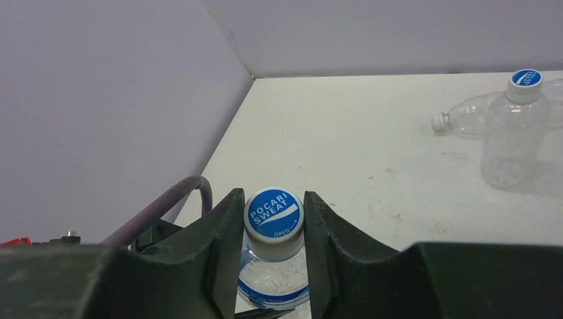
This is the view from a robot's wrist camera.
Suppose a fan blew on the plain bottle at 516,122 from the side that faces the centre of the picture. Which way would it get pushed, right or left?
Right.

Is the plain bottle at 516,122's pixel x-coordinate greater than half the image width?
Yes.

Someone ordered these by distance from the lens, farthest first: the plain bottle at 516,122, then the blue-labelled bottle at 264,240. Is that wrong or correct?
Correct.

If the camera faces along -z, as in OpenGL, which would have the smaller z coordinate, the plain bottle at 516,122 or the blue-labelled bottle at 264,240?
The plain bottle.

